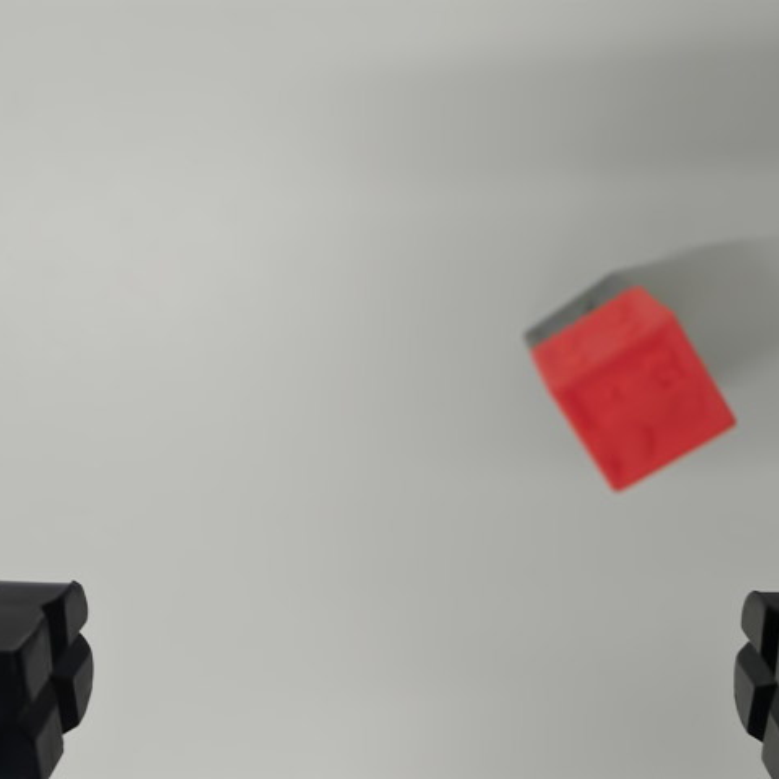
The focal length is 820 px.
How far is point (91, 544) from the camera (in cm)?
45.2
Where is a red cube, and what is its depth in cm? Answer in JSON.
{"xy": [636, 393], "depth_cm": 31.8}
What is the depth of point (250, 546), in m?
0.451
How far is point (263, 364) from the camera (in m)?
0.421
